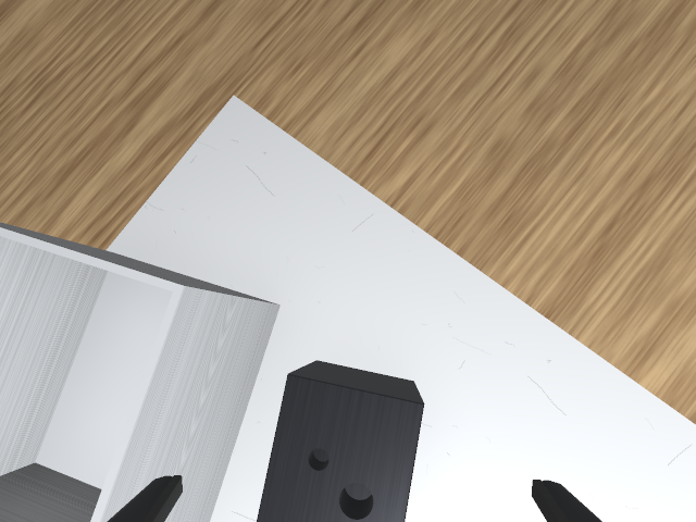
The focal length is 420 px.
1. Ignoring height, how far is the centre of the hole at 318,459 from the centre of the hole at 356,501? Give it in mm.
23
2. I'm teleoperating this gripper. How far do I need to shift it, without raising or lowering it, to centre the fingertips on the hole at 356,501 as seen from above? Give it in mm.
35
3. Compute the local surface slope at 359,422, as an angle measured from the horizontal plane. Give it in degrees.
0
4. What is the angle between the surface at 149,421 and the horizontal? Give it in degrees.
90
